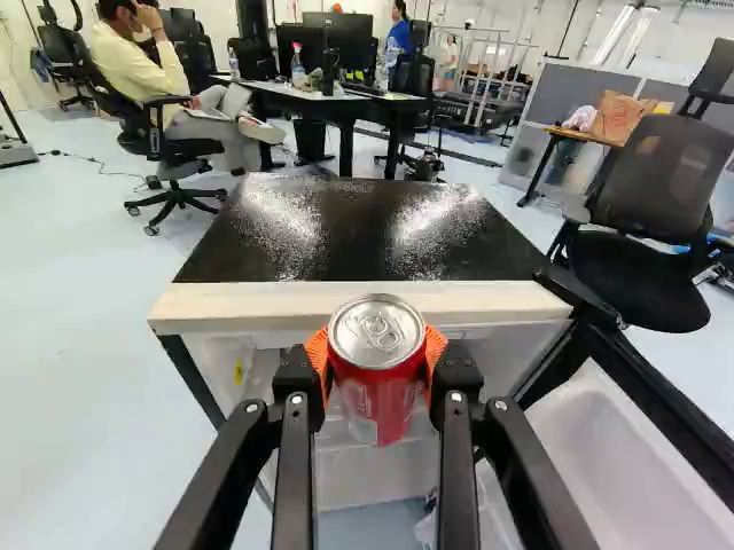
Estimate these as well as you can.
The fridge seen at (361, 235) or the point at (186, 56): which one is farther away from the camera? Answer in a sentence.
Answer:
Checking the fridge seen at (361, 235) against the point at (186, 56), the farther from the camera turns out to be the point at (186, 56).
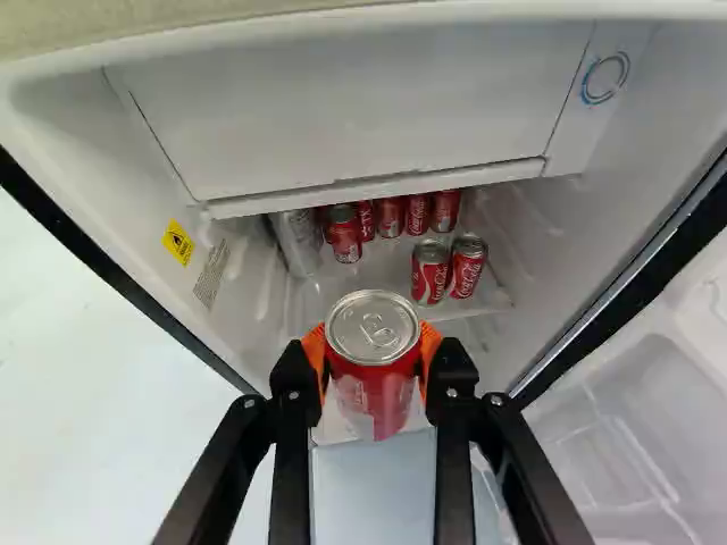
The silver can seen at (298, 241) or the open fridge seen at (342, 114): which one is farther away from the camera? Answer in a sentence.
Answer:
Checking the silver can seen at (298, 241) against the open fridge seen at (342, 114), the farther from the camera turns out to be the silver can.
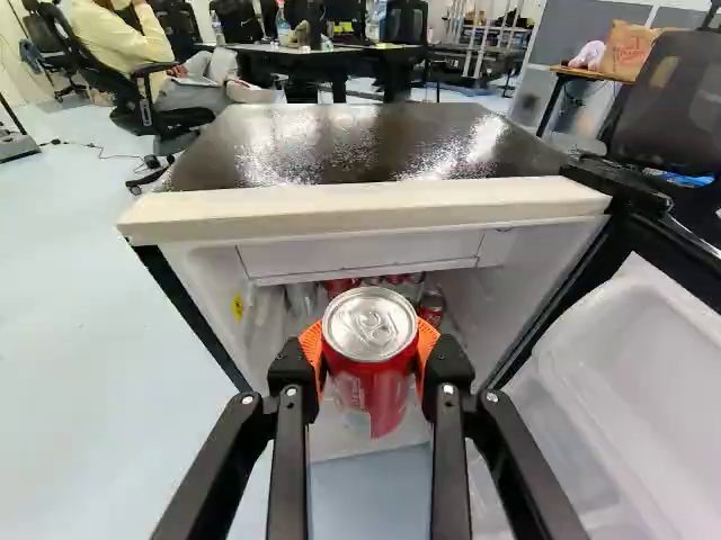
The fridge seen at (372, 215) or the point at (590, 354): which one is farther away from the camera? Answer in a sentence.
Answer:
Checking the fridge seen at (372, 215) against the point at (590, 354), the farther from the camera turns out to be the point at (590, 354).
